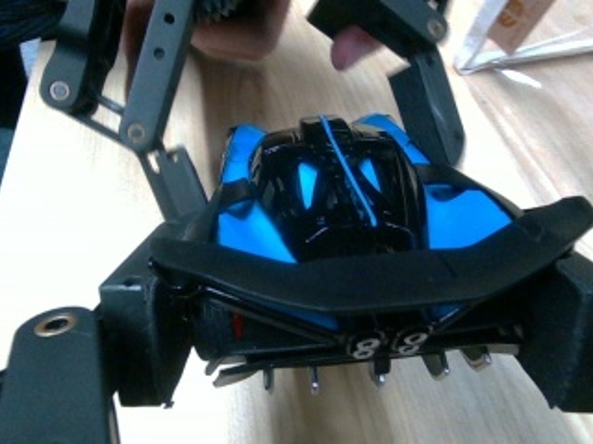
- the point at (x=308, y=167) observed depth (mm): 85
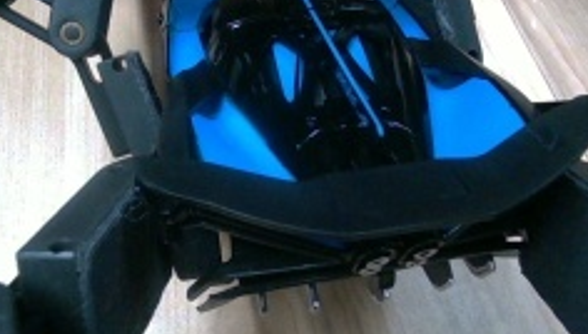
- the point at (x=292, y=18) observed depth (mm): 92
